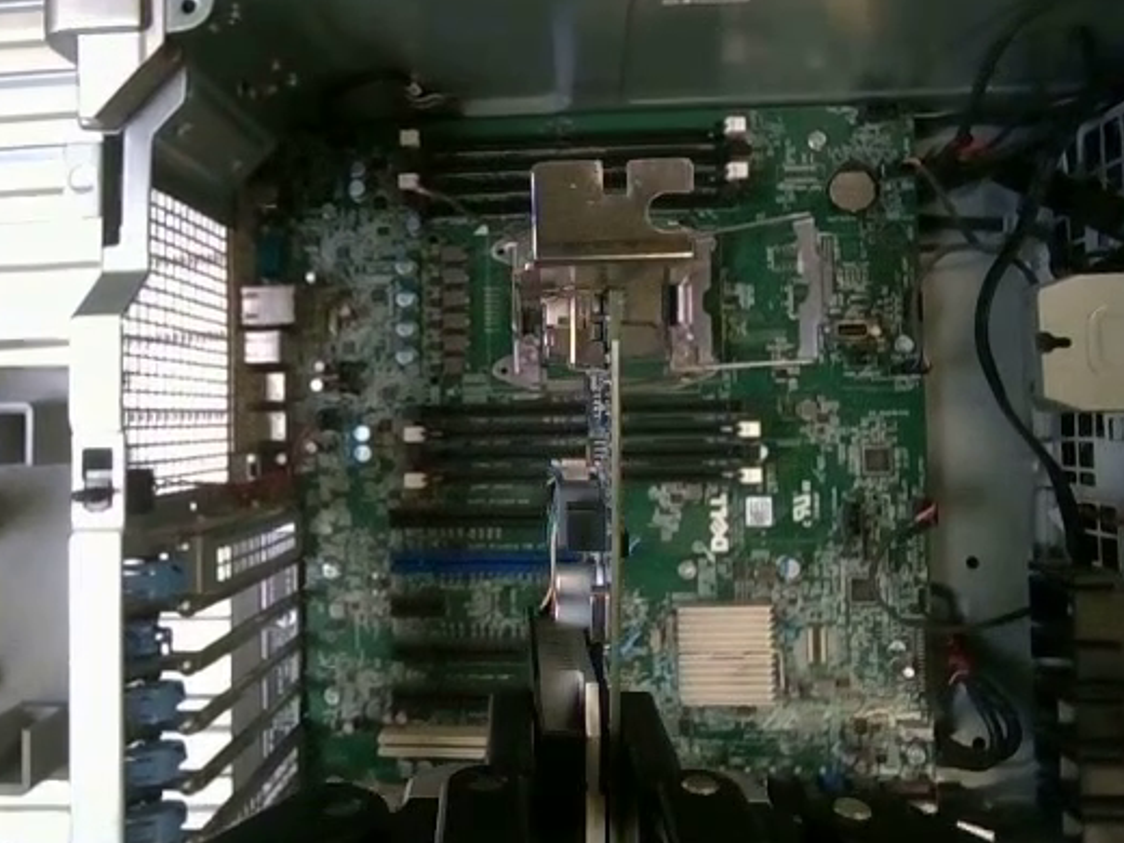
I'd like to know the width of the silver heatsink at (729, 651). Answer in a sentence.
The width of the silver heatsink at (729, 651) is 1.7 in.
